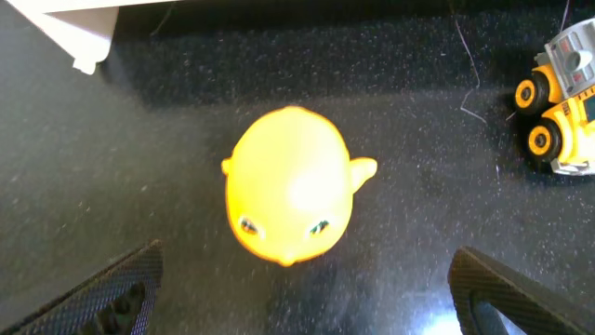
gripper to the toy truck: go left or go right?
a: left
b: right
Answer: b: right
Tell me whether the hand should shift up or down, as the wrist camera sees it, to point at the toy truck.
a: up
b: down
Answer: a: up
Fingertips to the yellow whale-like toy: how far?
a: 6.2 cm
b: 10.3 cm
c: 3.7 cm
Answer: c: 3.7 cm
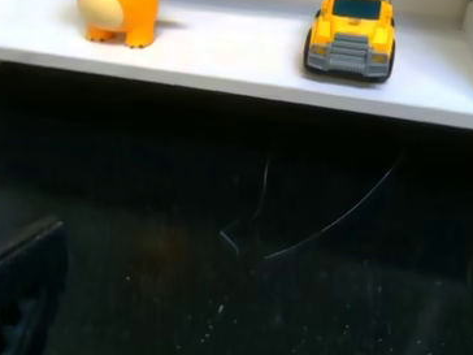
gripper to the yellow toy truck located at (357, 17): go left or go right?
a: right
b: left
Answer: a: right
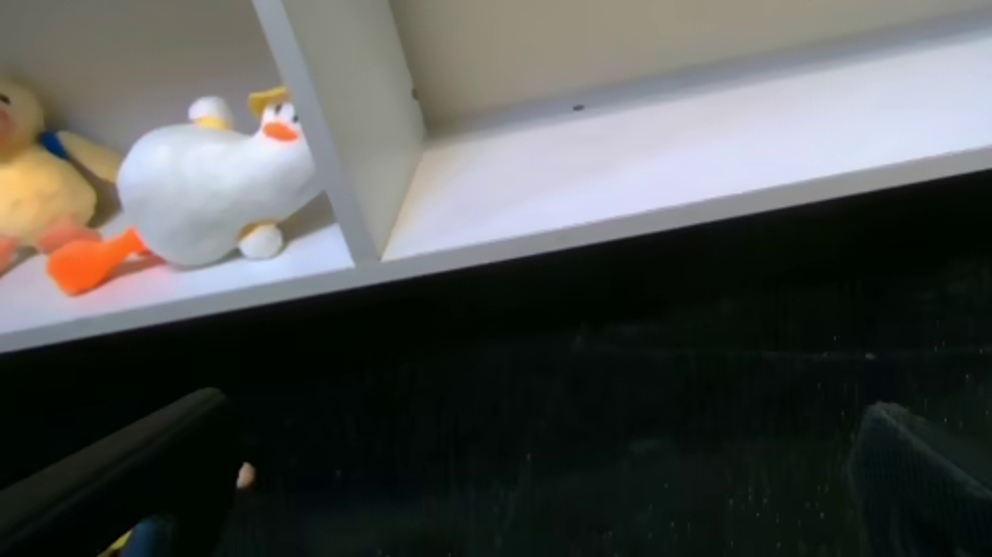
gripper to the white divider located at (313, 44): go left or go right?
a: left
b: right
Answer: a: left
